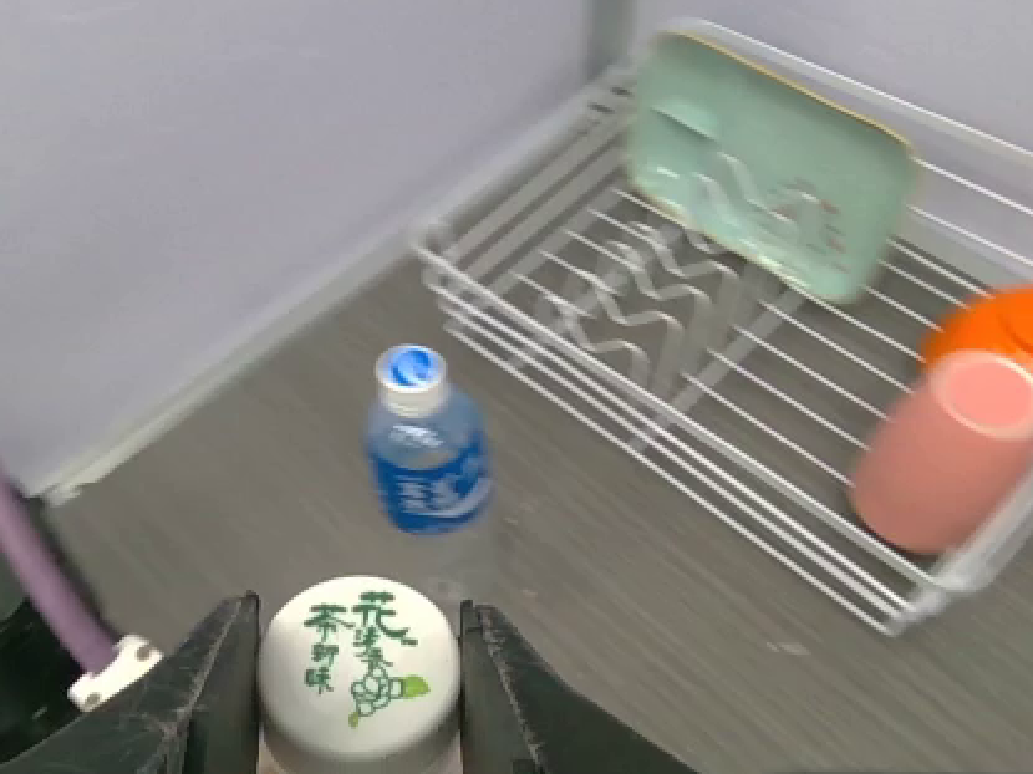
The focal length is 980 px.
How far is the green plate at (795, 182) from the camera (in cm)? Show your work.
Real size ≈ 20.7 cm
Edges: (638, 109), (891, 232)
Size in the image = sqrt((891 - 638)^2 + (232 - 109)^2) = 281 px
Depth = focal length * real size / size in the image = 980 * 20.7 / 281 = 72.2 cm
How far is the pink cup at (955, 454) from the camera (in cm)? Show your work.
Real size ≈ 7.1 cm
Edges: (899, 404), (1001, 496)
Size in the image = sqrt((1001 - 899)^2 + (496 - 404)^2) = 137 px
Depth = focal length * real size / size in the image = 980 * 7.1 / 137 = 50.8 cm
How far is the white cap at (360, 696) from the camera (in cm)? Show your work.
Real size ≈ 2.6 cm
Edges: (262, 696), (456, 696)
Size in the image = 456 - 262 = 194 px
Depth = focal length * real size / size in the image = 980 * 2.6 / 194 = 13.1 cm
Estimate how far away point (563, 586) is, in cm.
62.8
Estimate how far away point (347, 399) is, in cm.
73.1
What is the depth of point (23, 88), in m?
0.587
